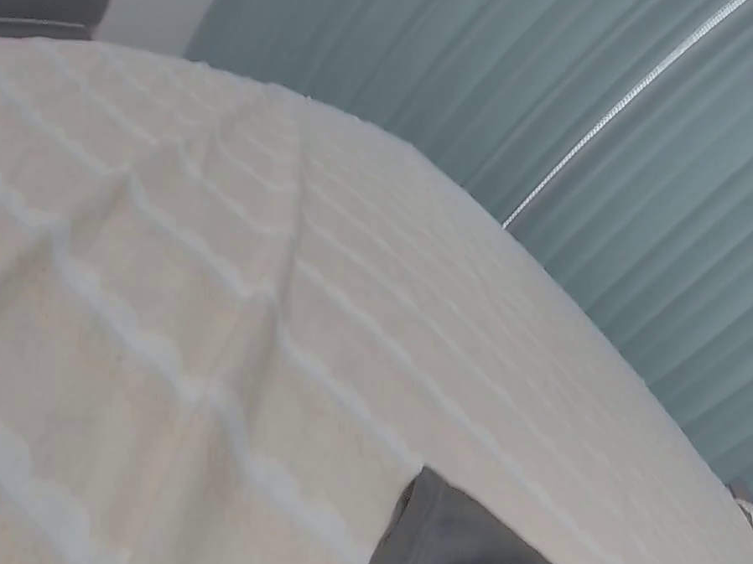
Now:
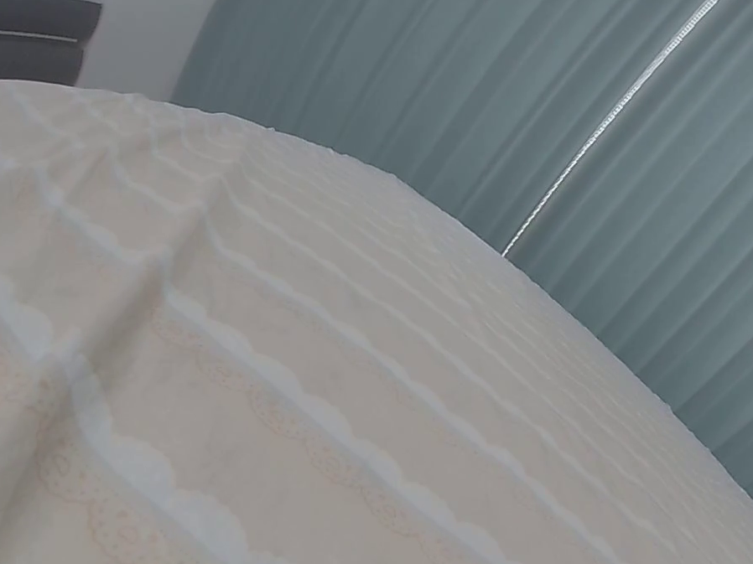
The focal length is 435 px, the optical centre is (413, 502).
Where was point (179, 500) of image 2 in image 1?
[337, 389]
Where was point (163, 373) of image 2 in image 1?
[310, 317]
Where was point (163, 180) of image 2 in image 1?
[257, 161]
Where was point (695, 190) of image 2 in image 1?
[692, 184]
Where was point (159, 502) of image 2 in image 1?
[328, 388]
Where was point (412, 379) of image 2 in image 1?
[445, 336]
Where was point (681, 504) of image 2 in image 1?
[636, 454]
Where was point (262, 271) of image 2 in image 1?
[343, 247]
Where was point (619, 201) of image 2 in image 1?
[619, 186]
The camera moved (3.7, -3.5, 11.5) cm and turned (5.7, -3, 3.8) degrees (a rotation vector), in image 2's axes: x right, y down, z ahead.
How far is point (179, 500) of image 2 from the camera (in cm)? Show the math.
In image 1: (337, 389)
Lens distortion: too large to triangulate
Depth by eye ≈ 12.1 cm
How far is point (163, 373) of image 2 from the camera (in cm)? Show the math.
In image 1: (310, 317)
Lens distortion: too large to triangulate
Depth by eye ≈ 14.5 cm
